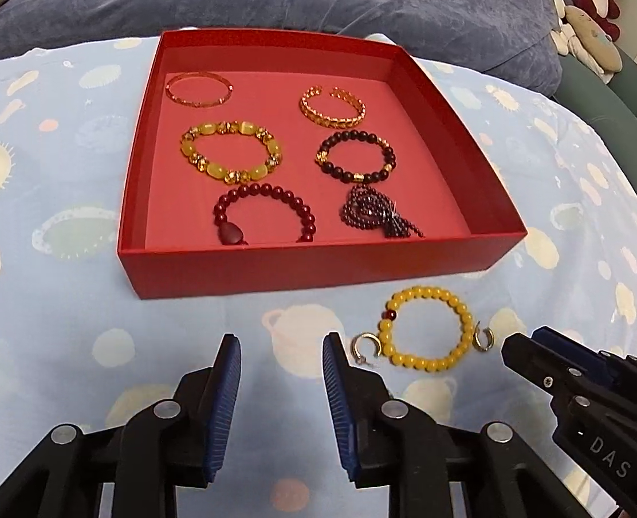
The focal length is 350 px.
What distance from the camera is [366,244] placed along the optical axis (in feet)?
0.558

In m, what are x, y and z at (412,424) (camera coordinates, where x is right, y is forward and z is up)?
(0.023, 0.075, -0.039)

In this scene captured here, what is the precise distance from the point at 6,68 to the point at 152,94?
285mm

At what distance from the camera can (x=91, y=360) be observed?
151mm

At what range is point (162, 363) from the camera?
16.3 cm

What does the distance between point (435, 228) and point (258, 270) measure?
5.72 inches

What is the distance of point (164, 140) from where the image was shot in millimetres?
237

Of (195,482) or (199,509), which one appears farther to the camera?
(199,509)

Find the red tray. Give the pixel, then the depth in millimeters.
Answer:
(313, 269), 181 millimeters

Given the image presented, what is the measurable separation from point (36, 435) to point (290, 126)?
0.282 meters

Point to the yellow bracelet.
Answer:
[428, 329]

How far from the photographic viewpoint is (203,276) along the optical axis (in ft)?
0.542

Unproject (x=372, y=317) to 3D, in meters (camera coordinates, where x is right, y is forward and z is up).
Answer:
(0.032, 0.205, -0.034)

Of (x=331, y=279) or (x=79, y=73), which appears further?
(x=79, y=73)

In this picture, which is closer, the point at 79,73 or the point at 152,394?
the point at 152,394

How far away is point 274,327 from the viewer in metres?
0.187

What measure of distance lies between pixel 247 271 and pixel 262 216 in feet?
0.204

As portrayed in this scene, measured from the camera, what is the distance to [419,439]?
2.77 inches

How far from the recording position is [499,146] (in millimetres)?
351
